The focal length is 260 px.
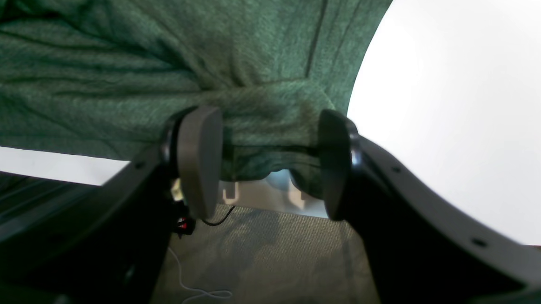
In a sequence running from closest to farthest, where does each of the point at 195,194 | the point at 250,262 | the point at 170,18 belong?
the point at 195,194
the point at 170,18
the point at 250,262

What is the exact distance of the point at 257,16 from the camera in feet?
0.48

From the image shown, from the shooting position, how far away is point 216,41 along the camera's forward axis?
147 millimetres

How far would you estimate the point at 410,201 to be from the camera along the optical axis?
65 millimetres

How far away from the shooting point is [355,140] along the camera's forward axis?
0.09m

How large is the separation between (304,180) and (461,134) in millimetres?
114

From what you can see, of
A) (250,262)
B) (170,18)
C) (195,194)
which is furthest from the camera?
(250,262)

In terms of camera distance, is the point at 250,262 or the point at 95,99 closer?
the point at 95,99

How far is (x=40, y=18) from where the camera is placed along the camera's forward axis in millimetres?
148

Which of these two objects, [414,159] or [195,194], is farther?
[414,159]

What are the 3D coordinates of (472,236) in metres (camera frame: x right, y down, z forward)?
(0.043, 0.018, 0.055)

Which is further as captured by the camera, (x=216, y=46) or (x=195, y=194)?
(x=216, y=46)

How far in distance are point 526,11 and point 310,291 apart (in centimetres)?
109.5

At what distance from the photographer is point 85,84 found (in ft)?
0.50

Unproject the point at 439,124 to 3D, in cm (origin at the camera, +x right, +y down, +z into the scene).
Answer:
(11.3, -1.9, 17.1)

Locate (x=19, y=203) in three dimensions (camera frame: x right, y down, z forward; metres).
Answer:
(-0.266, 0.055, 0.264)

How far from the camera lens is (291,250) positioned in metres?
1.00

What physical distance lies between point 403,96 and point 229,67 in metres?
0.11

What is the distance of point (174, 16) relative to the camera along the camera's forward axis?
143 millimetres

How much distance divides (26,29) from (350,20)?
0.20m

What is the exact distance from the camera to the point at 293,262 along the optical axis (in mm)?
1008

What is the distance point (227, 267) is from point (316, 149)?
992 mm

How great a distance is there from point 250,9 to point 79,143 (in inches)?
5.52
